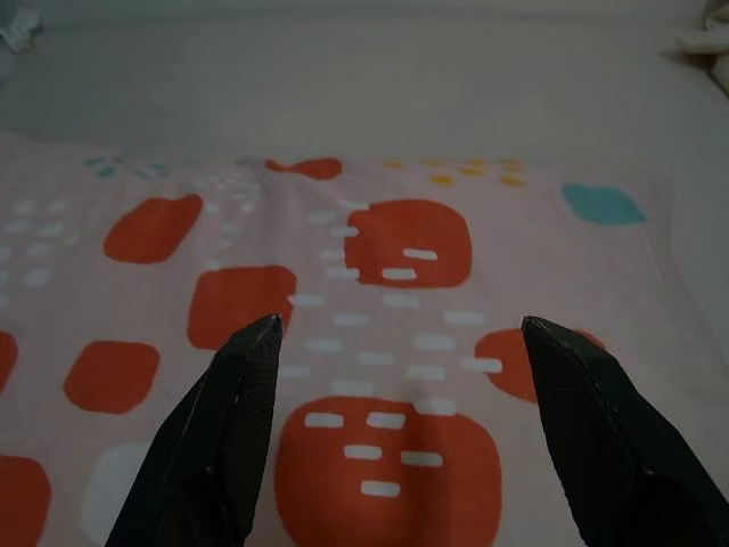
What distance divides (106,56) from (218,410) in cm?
92.4

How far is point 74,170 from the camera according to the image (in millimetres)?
362

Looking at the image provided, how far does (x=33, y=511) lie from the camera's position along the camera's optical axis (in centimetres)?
20.3

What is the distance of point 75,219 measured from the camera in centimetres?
31.8

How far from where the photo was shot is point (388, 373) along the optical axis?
0.22 metres

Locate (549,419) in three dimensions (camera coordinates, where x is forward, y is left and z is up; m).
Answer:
(0.097, -0.039, -0.032)

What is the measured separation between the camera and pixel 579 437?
83mm

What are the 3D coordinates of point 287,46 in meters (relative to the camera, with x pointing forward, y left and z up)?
(0.796, 0.130, 0.379)

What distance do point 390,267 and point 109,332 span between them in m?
0.16

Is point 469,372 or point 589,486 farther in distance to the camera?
point 469,372

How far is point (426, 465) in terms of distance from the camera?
0.20 meters

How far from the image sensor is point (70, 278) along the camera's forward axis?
0.28 meters

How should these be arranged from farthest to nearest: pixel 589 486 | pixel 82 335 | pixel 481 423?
pixel 82 335, pixel 481 423, pixel 589 486

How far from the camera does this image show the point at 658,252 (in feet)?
0.93

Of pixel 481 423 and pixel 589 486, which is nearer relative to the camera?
pixel 589 486

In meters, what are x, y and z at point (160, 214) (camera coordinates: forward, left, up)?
(0.311, 0.136, 0.035)

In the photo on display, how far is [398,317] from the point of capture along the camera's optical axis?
238 millimetres

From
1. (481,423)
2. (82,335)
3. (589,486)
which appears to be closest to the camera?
(589,486)

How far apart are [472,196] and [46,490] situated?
0.27 m

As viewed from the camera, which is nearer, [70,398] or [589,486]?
[589,486]

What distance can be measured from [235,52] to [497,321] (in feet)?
2.42

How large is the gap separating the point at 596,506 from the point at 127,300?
0.26 m

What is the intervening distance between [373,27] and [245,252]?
68.8cm
